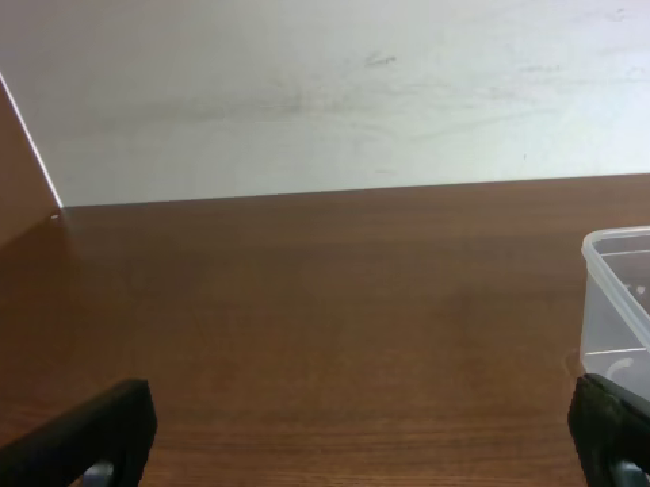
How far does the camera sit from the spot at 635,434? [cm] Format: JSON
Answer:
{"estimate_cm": 6.9}
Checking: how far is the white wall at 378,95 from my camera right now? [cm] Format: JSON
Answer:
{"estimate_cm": 56.1}
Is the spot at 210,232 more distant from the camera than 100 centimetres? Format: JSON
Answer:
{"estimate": false}
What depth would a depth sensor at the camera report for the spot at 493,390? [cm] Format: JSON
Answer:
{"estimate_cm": 29.3}
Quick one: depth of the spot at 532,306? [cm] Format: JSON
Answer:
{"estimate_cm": 36.1}
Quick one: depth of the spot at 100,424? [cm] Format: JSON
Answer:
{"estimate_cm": 8.1}
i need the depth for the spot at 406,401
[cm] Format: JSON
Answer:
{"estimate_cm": 29.8}
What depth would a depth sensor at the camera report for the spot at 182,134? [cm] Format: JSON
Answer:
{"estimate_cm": 63.8}
